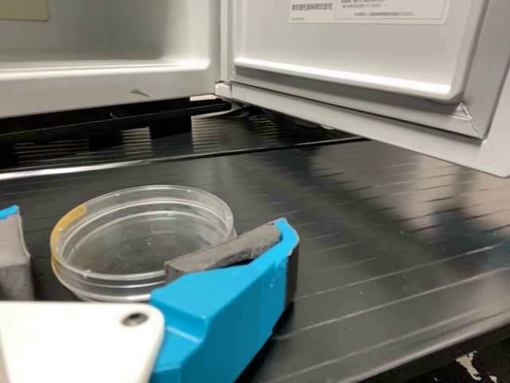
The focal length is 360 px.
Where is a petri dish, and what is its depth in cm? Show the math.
Position in the image: (119, 219)
Endpoints: (64, 286), (201, 189)
Size in pixels = √((201 − 64)² + (286 − 189)²) = 168 px
Actual size ≈ 10.0 cm
Depth = focal length × actual size ÷ size in pixels = 360 × 10.0 ÷ 168 = 21.4 cm
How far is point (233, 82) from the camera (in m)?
0.448
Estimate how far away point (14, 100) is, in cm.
31.3
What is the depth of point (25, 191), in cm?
27.7
